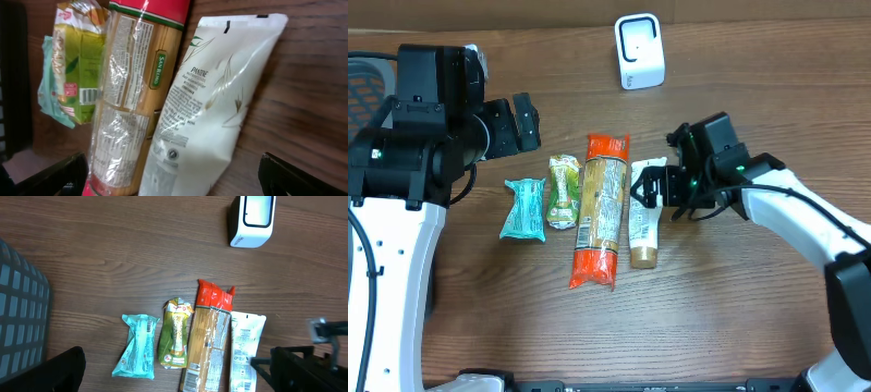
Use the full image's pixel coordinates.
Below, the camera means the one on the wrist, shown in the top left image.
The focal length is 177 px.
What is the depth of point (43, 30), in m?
0.32
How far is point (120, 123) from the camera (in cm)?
16.2
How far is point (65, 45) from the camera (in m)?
0.19
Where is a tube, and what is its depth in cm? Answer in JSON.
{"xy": [218, 98], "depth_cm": 11.4}
